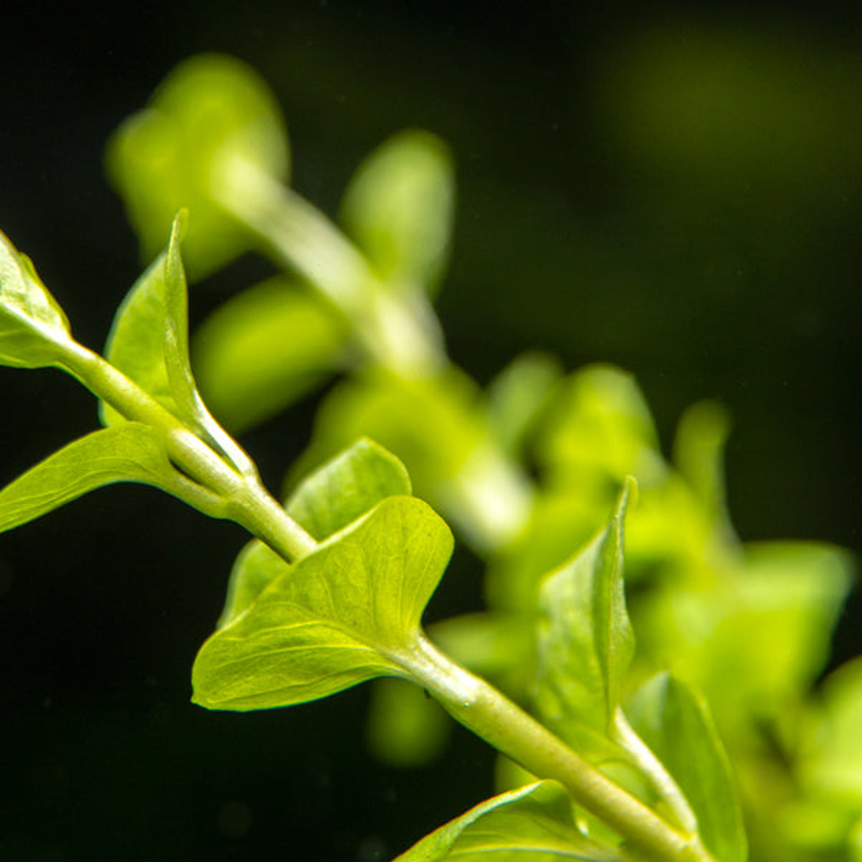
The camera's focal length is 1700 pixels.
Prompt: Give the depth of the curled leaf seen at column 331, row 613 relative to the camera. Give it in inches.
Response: Roughly 3.3 inches

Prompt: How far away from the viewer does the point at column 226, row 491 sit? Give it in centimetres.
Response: Roughly 8.6 centimetres

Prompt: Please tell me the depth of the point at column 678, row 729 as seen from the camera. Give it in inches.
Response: Roughly 4.0 inches

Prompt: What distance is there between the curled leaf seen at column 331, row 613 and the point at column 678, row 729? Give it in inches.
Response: Roughly 1.1 inches

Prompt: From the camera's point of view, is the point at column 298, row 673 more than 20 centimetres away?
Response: No

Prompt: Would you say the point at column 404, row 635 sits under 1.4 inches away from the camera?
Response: No

